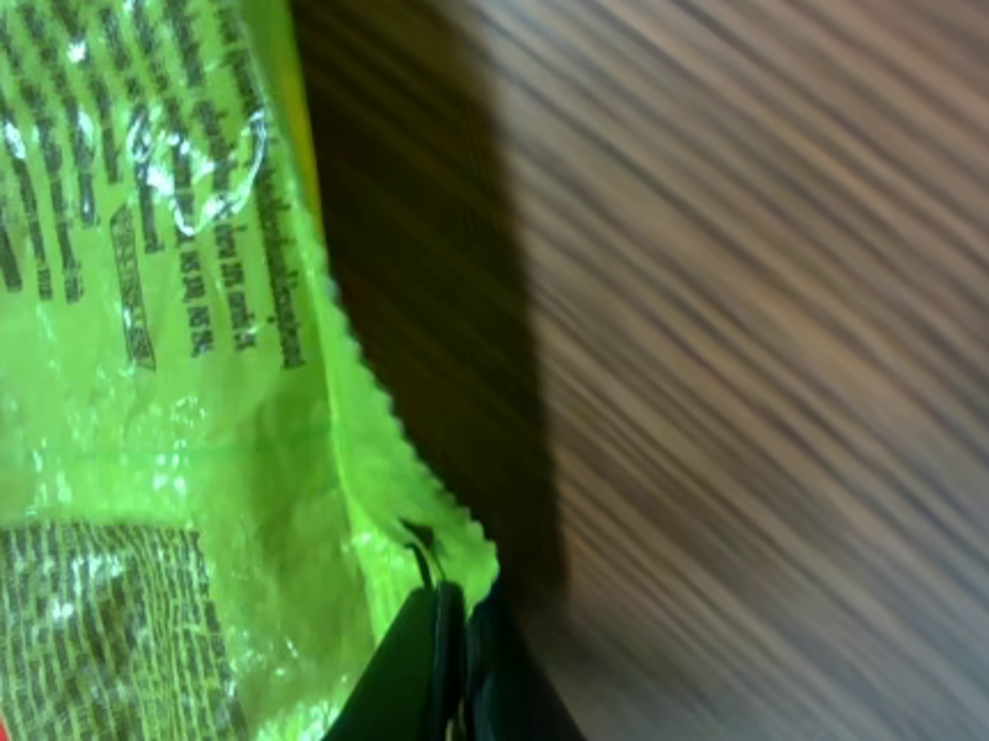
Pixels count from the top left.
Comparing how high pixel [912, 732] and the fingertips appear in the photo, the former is lower.
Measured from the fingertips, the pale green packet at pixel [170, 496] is 4.8 centimetres away.
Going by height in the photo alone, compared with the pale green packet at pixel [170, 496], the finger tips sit lower.
